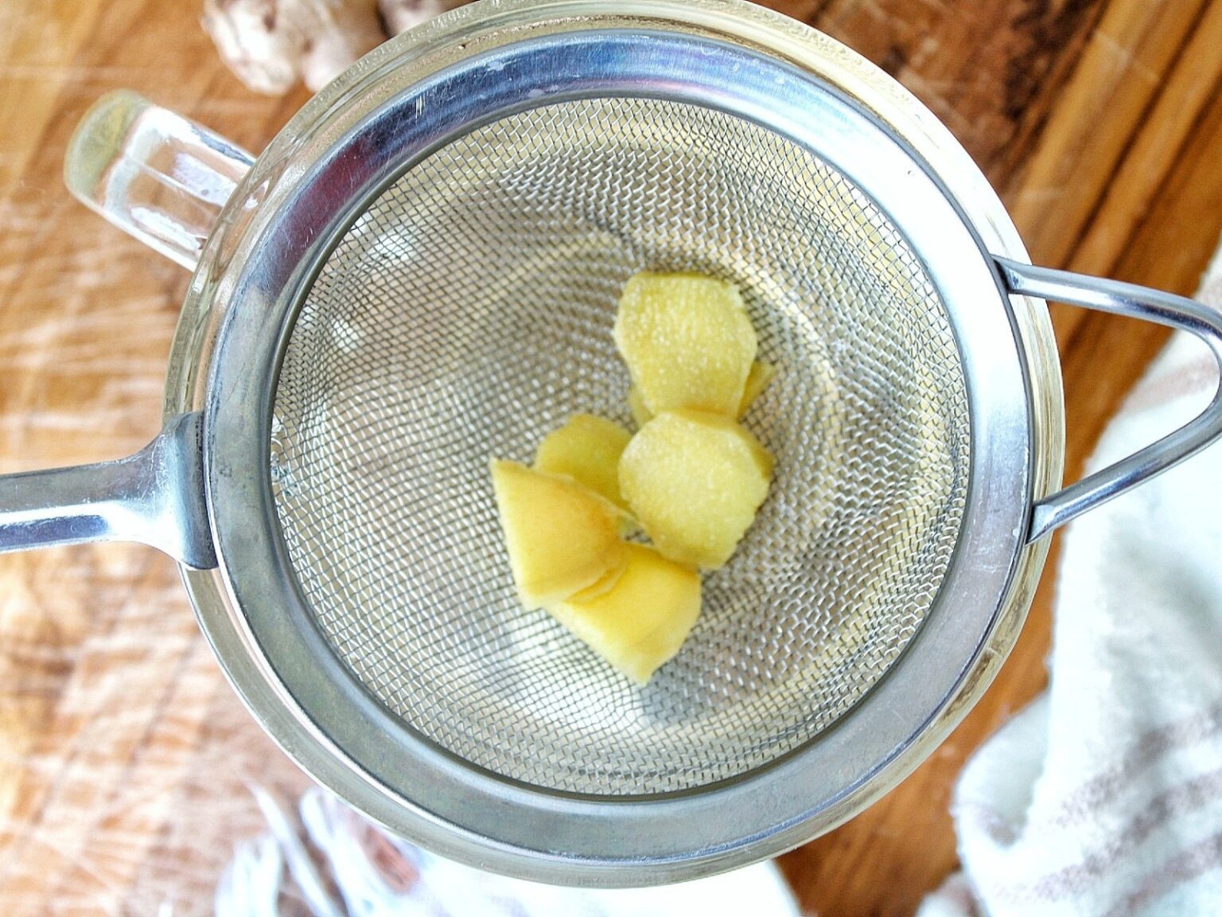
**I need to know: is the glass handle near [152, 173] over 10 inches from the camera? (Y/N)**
N

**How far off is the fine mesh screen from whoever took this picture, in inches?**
8.3

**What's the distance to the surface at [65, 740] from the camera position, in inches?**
8.3

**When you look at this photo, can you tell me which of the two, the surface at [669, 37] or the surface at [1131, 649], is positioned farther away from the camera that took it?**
surface at [1131, 649]

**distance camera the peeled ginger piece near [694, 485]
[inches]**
7.7

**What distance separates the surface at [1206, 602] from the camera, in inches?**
8.4

